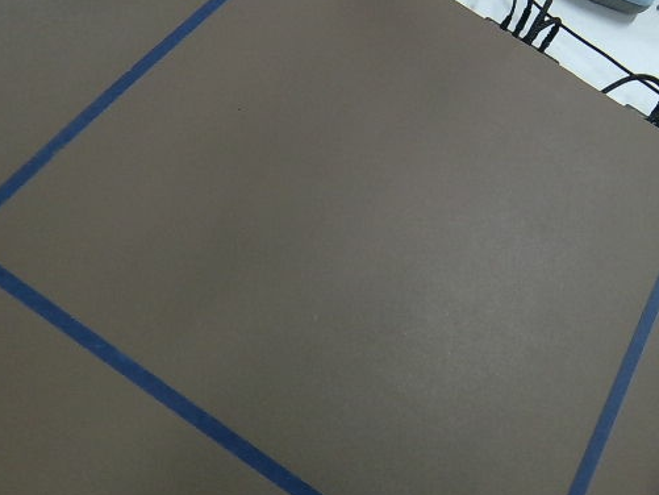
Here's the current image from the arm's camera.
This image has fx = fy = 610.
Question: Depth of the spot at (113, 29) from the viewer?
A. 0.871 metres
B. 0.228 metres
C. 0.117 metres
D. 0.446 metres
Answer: D. 0.446 metres

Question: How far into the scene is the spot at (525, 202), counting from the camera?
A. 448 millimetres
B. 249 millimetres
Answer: A. 448 millimetres

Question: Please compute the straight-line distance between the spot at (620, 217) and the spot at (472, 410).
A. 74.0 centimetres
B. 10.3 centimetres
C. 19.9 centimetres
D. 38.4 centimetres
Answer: C. 19.9 centimetres

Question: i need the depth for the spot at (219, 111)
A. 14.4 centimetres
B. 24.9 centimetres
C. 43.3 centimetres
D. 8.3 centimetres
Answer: C. 43.3 centimetres

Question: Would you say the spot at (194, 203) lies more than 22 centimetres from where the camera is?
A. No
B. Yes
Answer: B. Yes

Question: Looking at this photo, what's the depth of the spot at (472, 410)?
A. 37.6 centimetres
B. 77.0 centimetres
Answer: A. 37.6 centimetres

